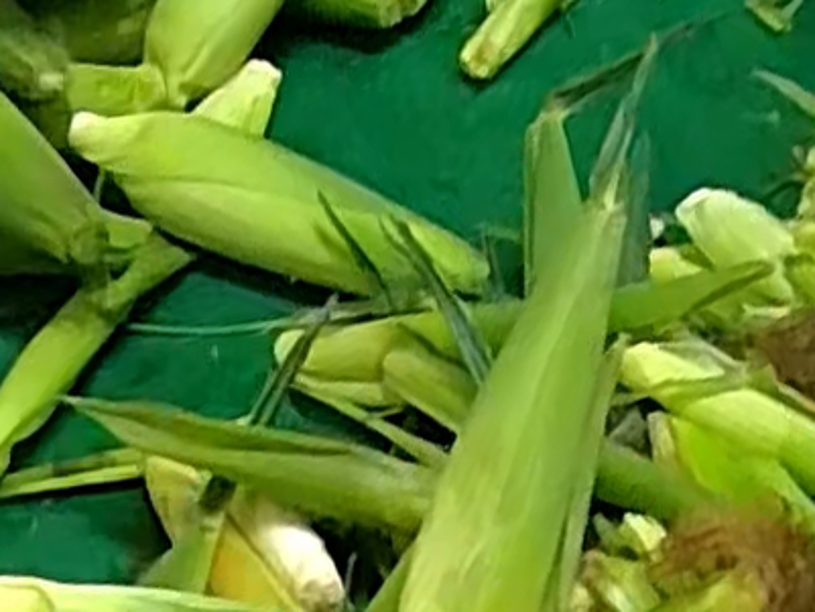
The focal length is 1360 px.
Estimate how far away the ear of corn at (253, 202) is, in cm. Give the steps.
Opposite edges: (68, 135), (487, 283)
Physical size: about 23.3 cm
Apparent size = sqrt((487 - 68)^2 + (283 - 135)^2) = 444 px
Depth = focal length * physical size / apparent size = 1360 * 23.3 / 444 = 71.4 cm
